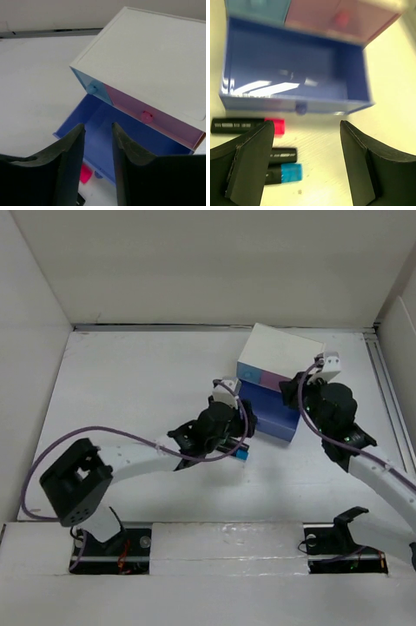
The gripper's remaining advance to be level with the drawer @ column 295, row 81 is 15.0 centimetres.
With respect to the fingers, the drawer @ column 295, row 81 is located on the left.
